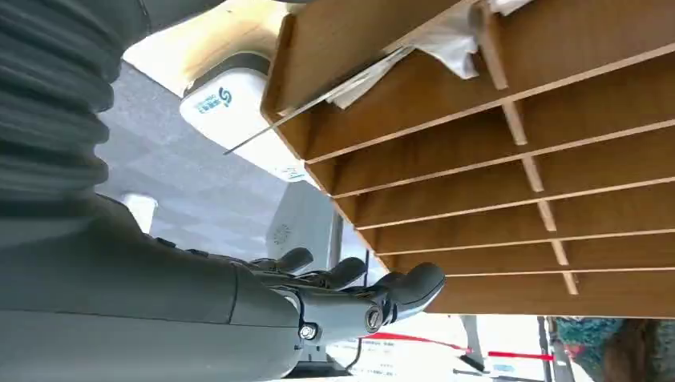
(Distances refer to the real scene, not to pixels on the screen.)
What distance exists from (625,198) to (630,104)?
4.9 cm

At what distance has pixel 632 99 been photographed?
0.380 feet

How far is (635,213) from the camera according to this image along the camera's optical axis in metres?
0.14

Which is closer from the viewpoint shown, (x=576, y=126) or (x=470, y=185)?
(x=576, y=126)

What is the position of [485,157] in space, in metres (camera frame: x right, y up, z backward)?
(0.060, 0.014, -0.141)

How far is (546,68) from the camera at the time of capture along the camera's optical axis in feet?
0.37

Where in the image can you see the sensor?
[215,98]

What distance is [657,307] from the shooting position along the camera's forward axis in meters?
0.16

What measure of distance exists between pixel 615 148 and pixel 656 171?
0.02 meters

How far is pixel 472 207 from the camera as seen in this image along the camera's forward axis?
161mm

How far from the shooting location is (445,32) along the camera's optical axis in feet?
0.39

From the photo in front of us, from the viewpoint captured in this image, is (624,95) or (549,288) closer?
(624,95)

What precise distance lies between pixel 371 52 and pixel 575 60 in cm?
6.8

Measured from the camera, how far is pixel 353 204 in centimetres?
20.2

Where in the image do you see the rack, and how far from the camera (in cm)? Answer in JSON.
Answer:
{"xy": [479, 199], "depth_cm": 16.0}

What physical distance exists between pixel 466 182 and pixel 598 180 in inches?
2.03

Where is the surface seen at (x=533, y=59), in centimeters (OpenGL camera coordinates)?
(6.7, 4.5, -11.8)

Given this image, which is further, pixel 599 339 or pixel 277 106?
pixel 599 339

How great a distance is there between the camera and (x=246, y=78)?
21.1 centimetres
